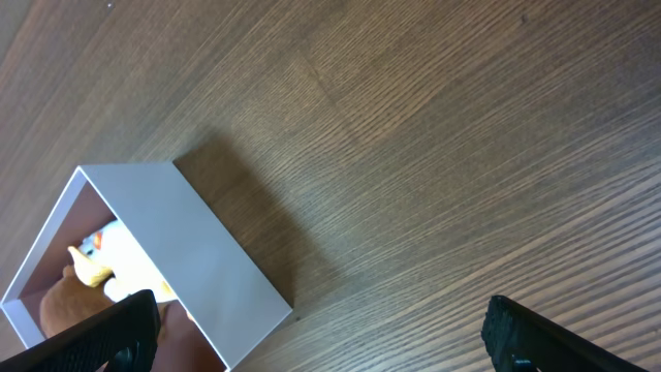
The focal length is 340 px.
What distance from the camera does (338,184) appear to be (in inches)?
10.87

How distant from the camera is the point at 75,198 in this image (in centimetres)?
27.3

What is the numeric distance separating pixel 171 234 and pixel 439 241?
21.3 centimetres

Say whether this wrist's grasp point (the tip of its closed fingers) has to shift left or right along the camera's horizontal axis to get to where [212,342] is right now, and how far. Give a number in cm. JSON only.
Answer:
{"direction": "left", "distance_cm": 8.0}

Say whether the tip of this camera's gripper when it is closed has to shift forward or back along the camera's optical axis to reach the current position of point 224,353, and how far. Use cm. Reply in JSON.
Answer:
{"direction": "forward", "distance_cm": 13.6}

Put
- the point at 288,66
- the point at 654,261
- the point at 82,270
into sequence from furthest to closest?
the point at 82,270 > the point at 288,66 > the point at 654,261

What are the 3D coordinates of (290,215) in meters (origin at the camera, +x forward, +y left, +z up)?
(0.294, 0.032, -0.027)

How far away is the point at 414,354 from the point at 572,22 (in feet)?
0.857

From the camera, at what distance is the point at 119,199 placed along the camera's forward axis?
26.2cm

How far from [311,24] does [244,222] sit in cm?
18.2

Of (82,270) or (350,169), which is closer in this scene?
(350,169)

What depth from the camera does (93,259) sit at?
1.017 feet

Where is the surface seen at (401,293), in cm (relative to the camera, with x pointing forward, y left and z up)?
(26.7, -5.9, -8.7)

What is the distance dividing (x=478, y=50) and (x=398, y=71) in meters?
0.056

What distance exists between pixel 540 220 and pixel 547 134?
0.058 m

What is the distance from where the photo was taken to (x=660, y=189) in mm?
204

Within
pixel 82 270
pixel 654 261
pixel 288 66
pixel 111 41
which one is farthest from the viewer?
pixel 111 41

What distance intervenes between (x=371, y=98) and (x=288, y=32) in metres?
0.091

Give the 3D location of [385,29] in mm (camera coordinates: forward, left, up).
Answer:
(250, -44, 116)

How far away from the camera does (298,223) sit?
0.292 m

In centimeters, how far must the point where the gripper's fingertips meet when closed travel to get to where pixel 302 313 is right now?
22.2

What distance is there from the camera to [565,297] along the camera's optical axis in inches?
8.94

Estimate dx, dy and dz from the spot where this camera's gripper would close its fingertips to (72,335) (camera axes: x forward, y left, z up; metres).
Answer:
(-0.030, 0.050, 0.005)

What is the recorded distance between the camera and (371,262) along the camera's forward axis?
27.3 centimetres

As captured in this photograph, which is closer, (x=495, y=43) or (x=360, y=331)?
(x=495, y=43)

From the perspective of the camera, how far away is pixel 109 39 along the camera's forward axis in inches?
13.67
